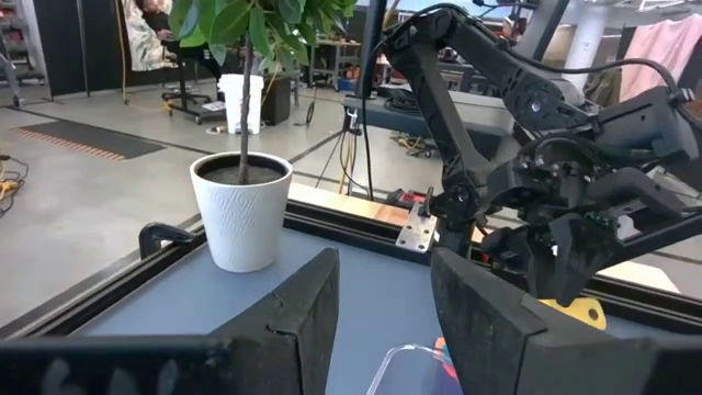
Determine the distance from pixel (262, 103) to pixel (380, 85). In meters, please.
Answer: Roughly 3.57 meters in a straight line.
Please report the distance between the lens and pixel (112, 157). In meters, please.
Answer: Pixel (112, 157) sits about 3.06 meters away.
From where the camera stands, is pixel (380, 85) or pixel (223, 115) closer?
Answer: The closer one is pixel (380, 85).
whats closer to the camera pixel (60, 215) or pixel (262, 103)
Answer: Should be pixel (60, 215).
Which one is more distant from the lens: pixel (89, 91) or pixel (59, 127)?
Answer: It would be pixel (89, 91).
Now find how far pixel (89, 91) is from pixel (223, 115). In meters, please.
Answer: Estimated: 2.14 meters.
